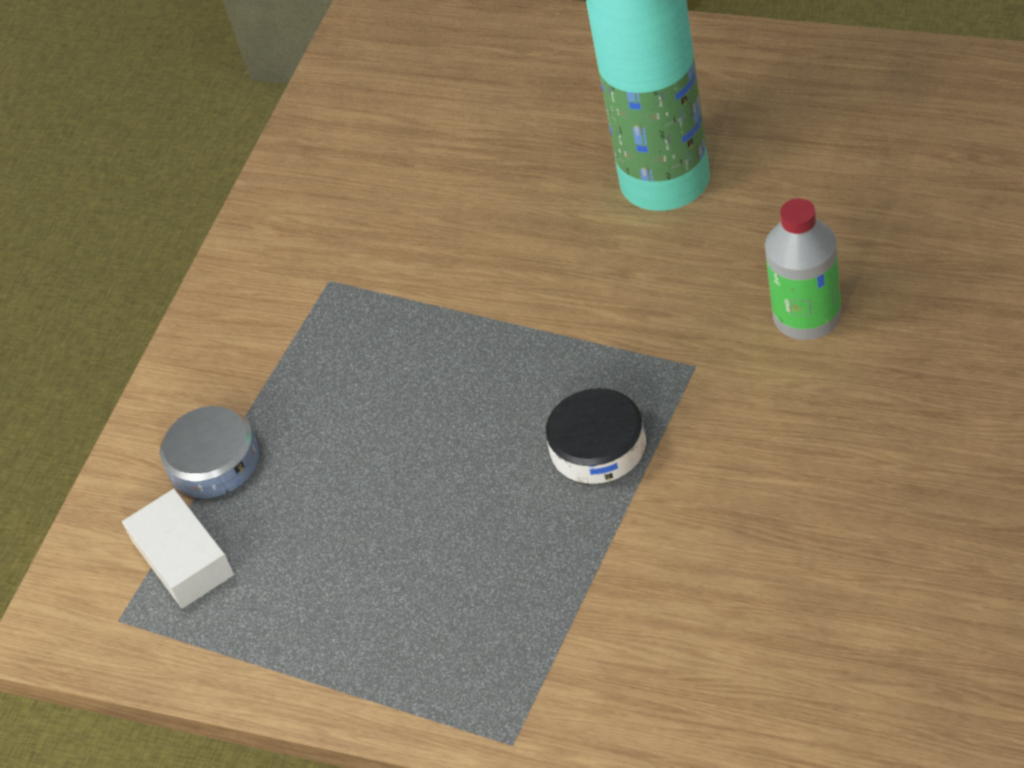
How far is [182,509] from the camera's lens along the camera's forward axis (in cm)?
189.0

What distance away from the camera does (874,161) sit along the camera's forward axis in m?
2.06

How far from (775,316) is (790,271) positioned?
0.08m

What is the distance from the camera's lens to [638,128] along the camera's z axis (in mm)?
1987

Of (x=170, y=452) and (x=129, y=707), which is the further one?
(x=170, y=452)

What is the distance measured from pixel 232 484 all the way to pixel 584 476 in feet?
1.04

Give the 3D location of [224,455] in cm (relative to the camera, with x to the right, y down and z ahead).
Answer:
(-25.5, 6.4, 191.9)

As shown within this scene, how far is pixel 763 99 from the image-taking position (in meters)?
2.14

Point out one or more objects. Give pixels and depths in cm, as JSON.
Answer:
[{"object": "box", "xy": [178, 548], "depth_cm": 186.4}]

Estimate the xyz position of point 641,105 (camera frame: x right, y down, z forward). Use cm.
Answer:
(11.8, -25.3, 196.3)

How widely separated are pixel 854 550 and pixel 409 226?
58.0cm

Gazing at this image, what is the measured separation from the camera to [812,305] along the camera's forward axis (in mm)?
1902

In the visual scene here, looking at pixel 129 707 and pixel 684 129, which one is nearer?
pixel 129 707

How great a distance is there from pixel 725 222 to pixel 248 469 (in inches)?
19.95

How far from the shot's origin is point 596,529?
184.4 cm

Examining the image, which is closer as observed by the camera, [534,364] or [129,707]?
[129,707]

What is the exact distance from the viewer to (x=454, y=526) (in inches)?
73.67

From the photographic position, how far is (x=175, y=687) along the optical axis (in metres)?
1.81
